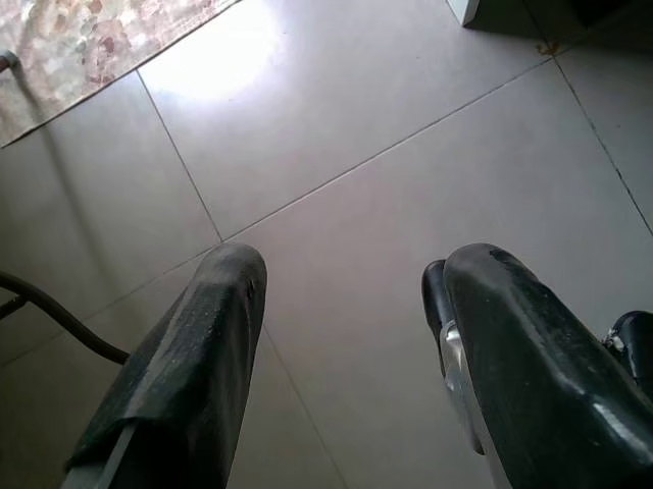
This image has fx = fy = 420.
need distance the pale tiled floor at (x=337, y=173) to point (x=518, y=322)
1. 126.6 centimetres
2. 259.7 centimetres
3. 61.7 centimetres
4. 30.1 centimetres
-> 3.
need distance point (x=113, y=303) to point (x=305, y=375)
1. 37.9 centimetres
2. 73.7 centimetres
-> 1.
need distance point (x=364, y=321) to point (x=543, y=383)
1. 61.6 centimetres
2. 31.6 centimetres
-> 1.
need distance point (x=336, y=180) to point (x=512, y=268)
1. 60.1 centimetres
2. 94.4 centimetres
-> 1.
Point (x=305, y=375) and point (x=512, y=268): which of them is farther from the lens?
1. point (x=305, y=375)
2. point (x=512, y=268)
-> 1.
